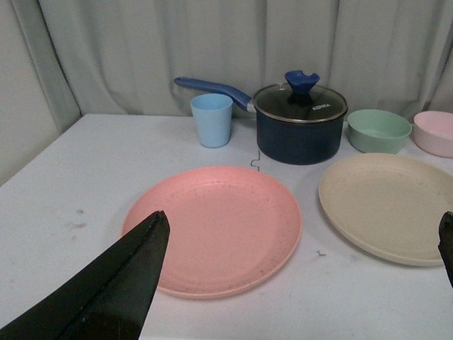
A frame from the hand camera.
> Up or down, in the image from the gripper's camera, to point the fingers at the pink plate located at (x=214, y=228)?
Down
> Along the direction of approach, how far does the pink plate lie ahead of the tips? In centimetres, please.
About 25.2 cm
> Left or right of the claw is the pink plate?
Left
